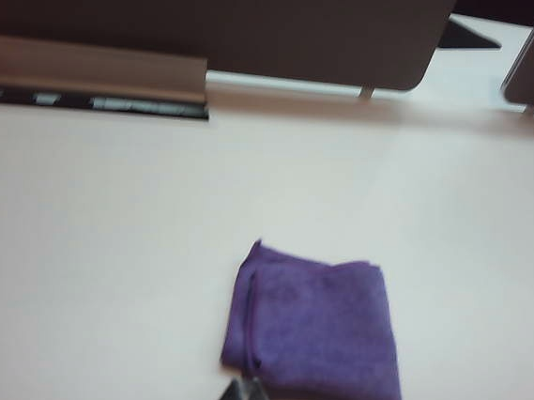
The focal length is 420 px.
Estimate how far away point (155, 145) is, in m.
0.587
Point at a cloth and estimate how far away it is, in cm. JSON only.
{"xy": [315, 324], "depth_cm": 40.5}
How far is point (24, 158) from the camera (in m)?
0.514
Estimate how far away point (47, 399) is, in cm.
32.0
